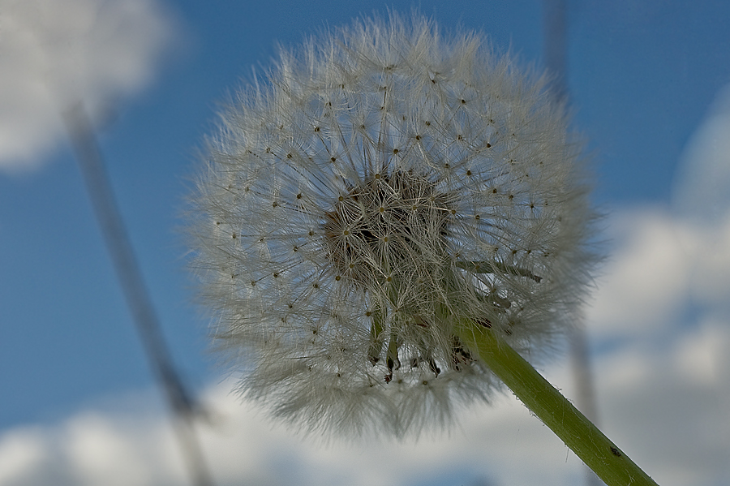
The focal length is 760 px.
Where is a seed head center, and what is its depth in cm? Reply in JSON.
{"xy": [387, 227], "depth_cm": 7.9}
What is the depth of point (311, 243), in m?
0.084
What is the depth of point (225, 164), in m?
0.090
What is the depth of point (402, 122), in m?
0.082
